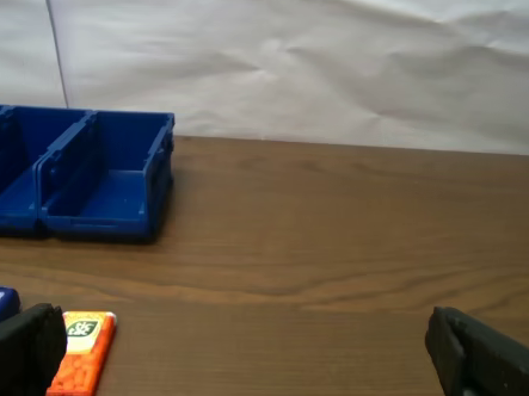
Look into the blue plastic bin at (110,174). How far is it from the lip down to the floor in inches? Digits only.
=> 3.1
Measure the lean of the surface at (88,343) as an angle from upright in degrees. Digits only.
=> 89
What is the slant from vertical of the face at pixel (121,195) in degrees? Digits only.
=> 89
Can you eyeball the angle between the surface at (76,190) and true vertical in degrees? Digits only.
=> 2
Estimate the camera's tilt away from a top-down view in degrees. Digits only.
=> 58
